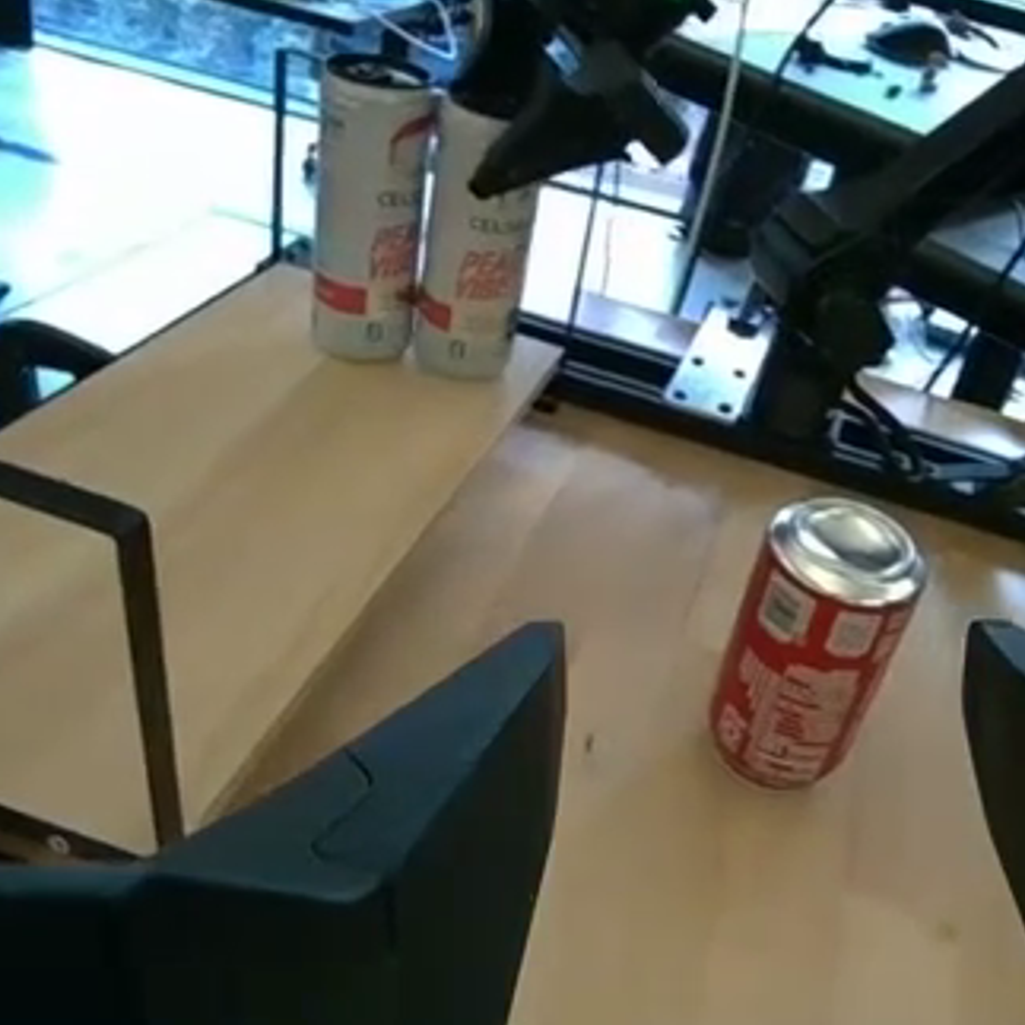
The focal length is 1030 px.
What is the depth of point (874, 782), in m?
0.469
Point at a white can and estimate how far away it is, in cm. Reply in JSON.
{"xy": [477, 245], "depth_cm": 54.2}
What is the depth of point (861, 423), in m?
0.715
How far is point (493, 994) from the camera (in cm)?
7.8
